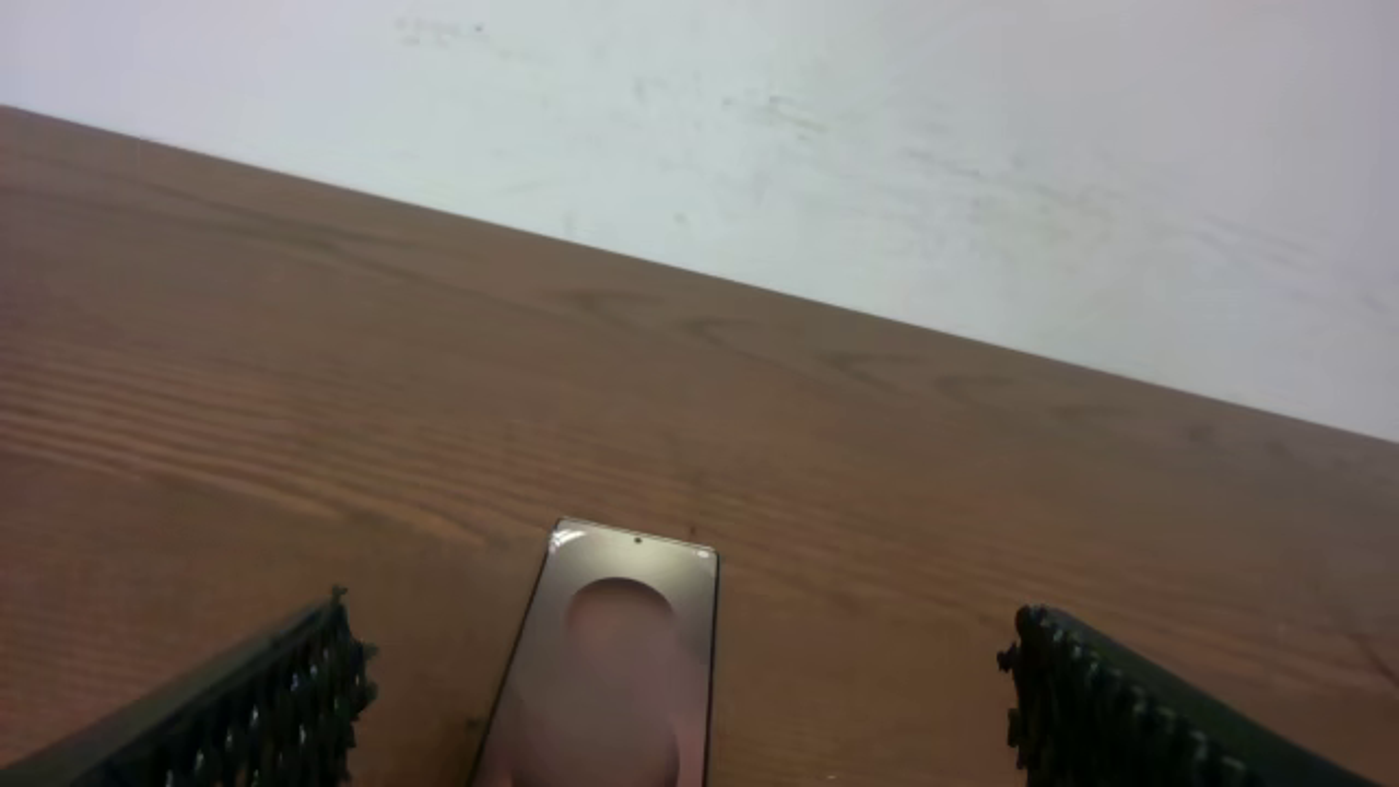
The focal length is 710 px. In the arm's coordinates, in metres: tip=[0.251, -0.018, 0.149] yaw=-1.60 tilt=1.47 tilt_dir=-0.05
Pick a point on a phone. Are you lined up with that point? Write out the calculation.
Phone: pixel (613, 678)
Going straight down, the gripper lands: below the image
Offset right in the image ≈ 0.008 m
Offset up in the image ≈ 0.110 m
Image right, in the arm's axes = (cos(yaw), sin(yaw)) = (cos(-1.60), sin(-1.60)) = (-0.029, -1.000)
Image up, in the arm's axes = (-sin(yaw), cos(yaw)) = (1.000, -0.029)
Move = offset right × image right + offset up × image up = 0.008 × (-0.029, -1.000) + 0.110 × (1.000, -0.029) = (0.110, -0.011) m
Goal = tip + move = (0.251, -0.018) + (0.110, -0.011) = (0.361, -0.029) m
Distance to move = √(0.110² + (-0.011)²) = 0.111 m
Lined up (within 0.02 m)? 0.111 ≥ 0.02, so no
